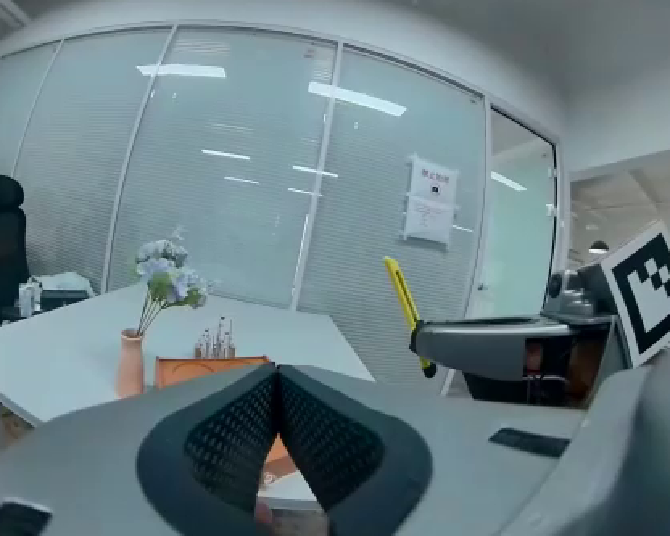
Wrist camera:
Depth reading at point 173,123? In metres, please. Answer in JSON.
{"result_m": 1.03}
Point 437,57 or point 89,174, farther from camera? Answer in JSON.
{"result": "point 437,57"}
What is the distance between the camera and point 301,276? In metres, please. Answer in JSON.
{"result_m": 1.30}
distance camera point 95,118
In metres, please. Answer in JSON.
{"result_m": 0.89}
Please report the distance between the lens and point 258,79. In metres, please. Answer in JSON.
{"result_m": 1.12}
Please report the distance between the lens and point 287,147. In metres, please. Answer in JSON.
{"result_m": 1.21}
